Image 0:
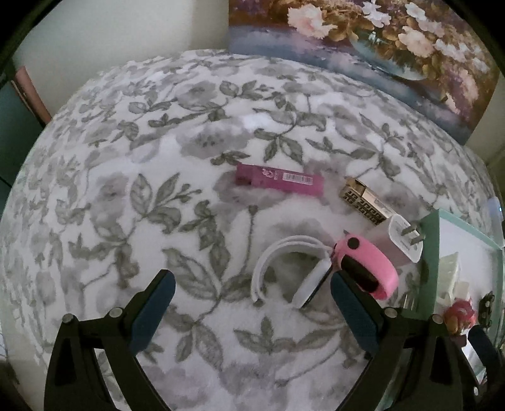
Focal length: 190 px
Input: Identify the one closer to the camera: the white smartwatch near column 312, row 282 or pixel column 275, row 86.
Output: the white smartwatch near column 312, row 282
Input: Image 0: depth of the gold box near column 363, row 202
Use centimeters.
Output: ~15 centimeters
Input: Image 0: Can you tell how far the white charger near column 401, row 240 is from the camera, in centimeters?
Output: ~11 centimeters
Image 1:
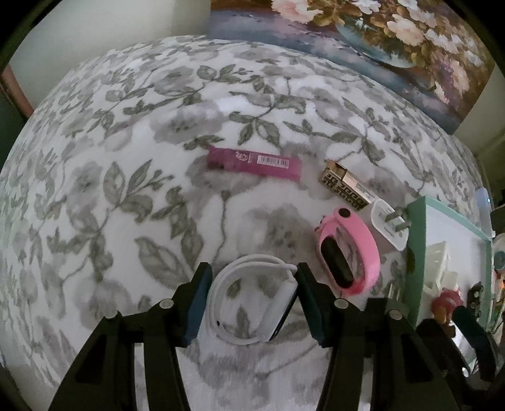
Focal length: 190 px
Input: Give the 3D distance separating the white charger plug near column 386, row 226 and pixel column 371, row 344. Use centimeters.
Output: ~9 centimeters
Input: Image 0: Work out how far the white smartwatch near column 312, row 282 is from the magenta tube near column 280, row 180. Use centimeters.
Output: ~9 centimeters
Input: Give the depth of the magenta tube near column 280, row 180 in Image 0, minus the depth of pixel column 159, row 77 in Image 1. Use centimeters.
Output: -4 centimeters
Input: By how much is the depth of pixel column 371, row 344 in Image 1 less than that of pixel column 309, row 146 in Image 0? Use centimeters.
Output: 13 centimeters
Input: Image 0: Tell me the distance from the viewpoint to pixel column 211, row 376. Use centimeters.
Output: ~11 centimeters
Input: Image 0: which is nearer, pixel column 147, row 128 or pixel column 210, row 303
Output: pixel column 210, row 303
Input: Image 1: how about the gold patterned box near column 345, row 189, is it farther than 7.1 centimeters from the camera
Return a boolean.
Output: true
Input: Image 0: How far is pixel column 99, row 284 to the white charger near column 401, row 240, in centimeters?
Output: ~27 centimeters
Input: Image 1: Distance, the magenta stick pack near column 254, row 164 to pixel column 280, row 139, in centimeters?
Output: ~5 centimeters
